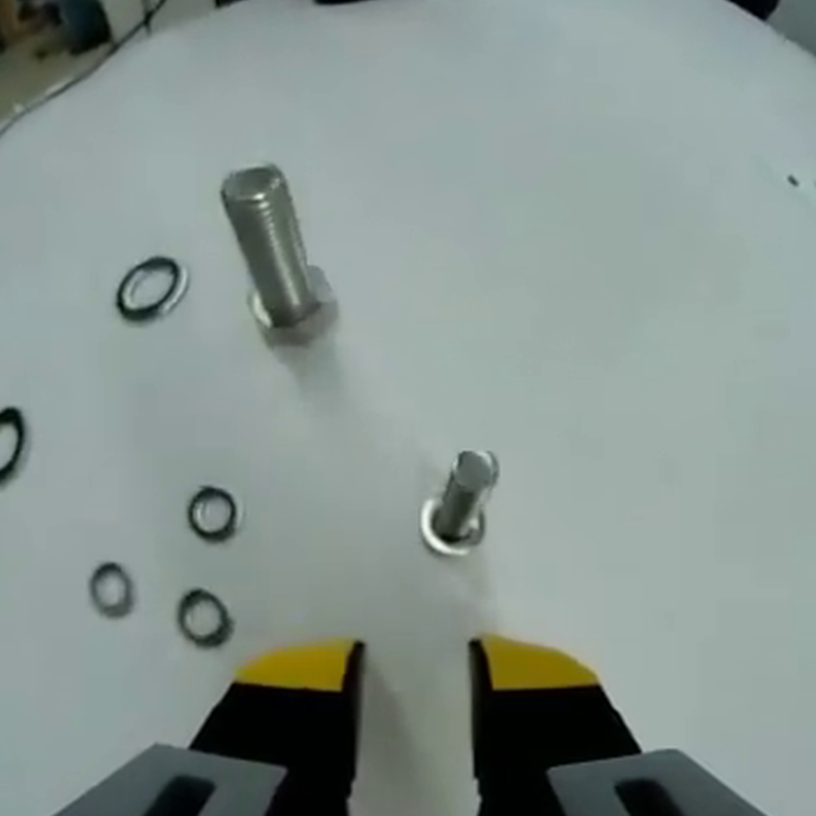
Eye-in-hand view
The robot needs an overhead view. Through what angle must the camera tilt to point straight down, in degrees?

25

